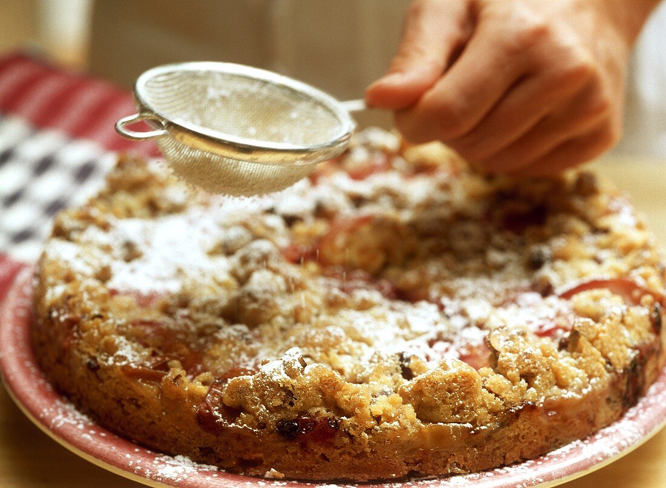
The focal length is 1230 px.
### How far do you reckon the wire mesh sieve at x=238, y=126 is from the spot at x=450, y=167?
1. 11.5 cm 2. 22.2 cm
1

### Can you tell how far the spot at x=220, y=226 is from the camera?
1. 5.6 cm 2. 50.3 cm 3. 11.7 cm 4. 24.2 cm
2

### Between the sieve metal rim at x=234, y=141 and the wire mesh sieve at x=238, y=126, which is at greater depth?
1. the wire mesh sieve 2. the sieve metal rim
1

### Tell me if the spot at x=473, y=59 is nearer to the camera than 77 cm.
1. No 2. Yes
2

